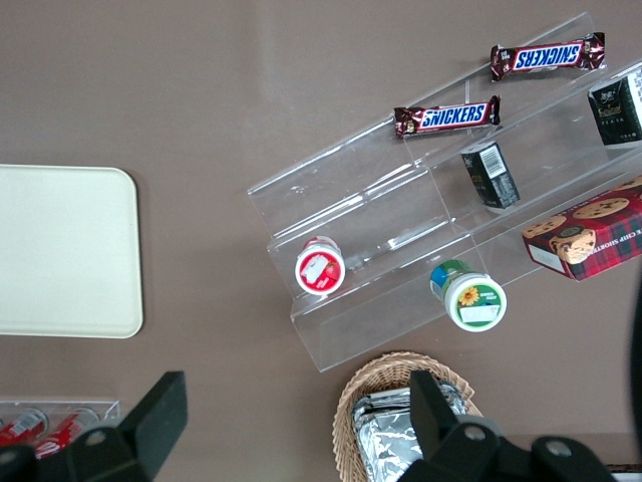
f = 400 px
From where the picture was taken, point (x=442, y=378) is about 58.3 cm away.
Measured from the camera, point (x=233, y=175) is 56.5 cm away.
Point (x=139, y=224) sits 58.0 cm from the camera.
Along the camera's viewing axis, point (x=505, y=185) is 43.1 cm out.
